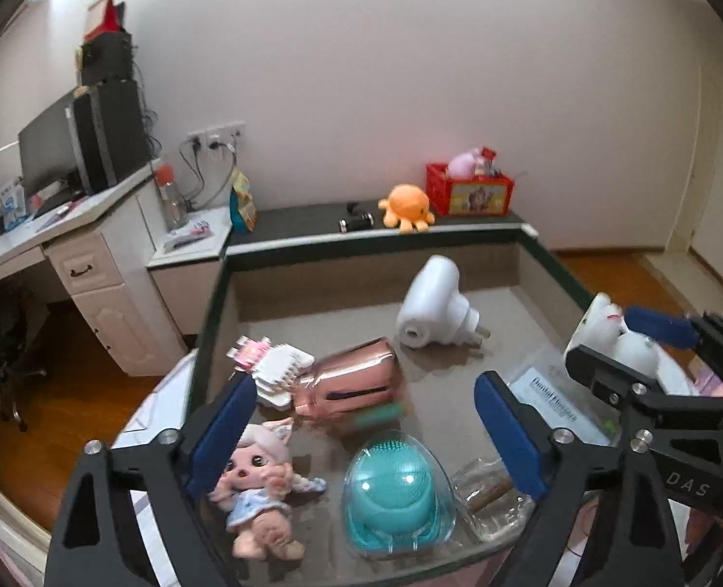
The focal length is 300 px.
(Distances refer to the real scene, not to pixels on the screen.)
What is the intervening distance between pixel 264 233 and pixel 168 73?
0.800 meters

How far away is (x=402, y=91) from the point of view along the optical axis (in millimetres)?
963

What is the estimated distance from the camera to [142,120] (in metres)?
0.761

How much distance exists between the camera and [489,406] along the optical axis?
91mm

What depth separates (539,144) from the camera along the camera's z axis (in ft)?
3.788

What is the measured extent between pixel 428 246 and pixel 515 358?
0.121 m

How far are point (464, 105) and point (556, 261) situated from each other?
1.133 m

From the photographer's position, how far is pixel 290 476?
12.1 centimetres

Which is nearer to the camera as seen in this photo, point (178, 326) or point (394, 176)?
point (178, 326)

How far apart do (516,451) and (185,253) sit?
1.038 metres

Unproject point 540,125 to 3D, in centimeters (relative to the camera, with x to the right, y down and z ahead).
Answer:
(86.4, -81.3, 109.1)

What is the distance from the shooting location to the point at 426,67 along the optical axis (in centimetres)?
90.4

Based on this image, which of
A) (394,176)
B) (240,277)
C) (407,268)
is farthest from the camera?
(394,176)

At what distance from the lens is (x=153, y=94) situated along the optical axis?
2.507 ft

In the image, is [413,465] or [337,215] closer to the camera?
[413,465]

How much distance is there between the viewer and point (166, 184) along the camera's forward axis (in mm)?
906

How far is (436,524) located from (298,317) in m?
0.189

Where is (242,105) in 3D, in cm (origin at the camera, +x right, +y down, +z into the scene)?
(-44.9, -70.5, 89.8)

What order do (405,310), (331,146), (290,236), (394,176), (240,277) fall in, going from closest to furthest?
1. (405,310)
2. (240,277)
3. (290,236)
4. (331,146)
5. (394,176)

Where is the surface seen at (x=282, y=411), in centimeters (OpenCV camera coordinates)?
(-5.1, 7.6, 17.8)

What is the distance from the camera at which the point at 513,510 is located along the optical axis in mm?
112

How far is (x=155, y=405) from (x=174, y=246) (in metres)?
0.924
